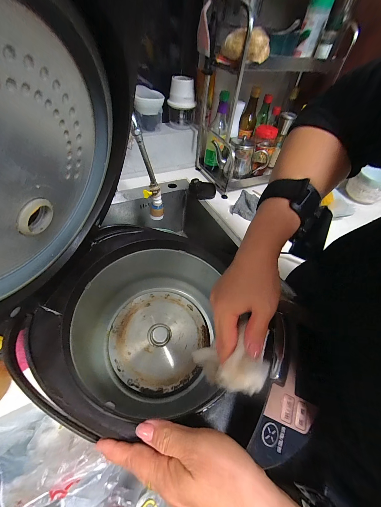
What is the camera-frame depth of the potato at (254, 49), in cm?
52.5
